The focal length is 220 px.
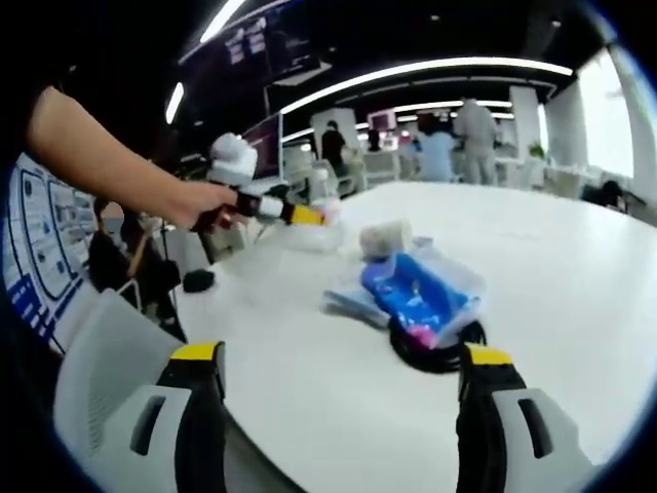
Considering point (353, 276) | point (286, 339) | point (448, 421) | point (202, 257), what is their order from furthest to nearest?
point (202, 257), point (353, 276), point (286, 339), point (448, 421)

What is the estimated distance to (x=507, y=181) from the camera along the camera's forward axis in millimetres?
2168

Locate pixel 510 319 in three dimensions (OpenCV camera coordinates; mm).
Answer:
(220, 89, 202)

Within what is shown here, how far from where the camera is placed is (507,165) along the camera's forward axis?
6.880ft

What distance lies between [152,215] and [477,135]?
2.769m

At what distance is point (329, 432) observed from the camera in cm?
14.2

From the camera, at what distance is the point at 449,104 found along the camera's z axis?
402.5 centimetres

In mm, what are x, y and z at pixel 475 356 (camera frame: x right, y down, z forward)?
(59, 46, 71)

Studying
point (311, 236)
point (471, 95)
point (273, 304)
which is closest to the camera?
point (273, 304)

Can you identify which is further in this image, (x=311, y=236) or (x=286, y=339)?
(x=311, y=236)

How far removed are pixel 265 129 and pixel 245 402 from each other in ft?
2.542

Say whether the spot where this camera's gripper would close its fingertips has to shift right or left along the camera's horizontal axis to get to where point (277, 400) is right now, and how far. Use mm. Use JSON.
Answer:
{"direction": "left", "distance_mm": 73}

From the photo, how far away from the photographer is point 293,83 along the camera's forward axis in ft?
9.640

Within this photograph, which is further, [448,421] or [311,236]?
[311,236]

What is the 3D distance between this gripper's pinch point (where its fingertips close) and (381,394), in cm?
9.9

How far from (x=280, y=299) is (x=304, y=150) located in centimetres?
508.8

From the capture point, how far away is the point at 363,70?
123.05 inches

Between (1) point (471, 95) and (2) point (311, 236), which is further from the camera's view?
(1) point (471, 95)

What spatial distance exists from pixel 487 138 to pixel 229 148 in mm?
2671

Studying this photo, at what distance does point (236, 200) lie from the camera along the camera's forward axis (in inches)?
10.97

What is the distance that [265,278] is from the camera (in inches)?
16.51

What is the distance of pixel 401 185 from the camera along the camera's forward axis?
1060 millimetres

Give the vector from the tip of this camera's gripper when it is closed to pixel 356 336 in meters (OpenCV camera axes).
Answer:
(0.012, 0.049, 0.122)

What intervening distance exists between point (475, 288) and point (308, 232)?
0.502 m

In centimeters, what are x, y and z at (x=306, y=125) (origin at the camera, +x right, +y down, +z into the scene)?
(-81.5, -322.2, 493.7)

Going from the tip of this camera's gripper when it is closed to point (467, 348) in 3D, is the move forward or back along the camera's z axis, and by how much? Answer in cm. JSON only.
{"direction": "back", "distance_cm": 4.8}
